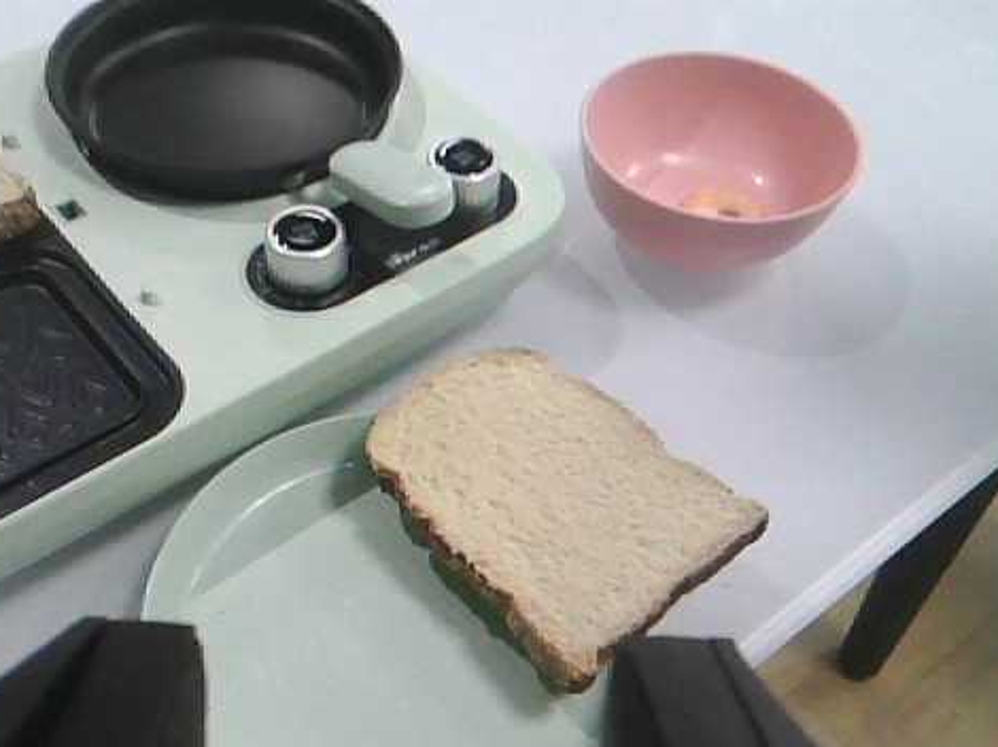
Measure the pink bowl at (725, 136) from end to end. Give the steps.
Actual size ≈ 13.3 cm
Edges: (584, 161), (858, 161)
Size in pixels = 858 - 584 = 274 px
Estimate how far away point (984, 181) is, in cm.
58.8
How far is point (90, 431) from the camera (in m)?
0.390
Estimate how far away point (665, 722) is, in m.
0.095
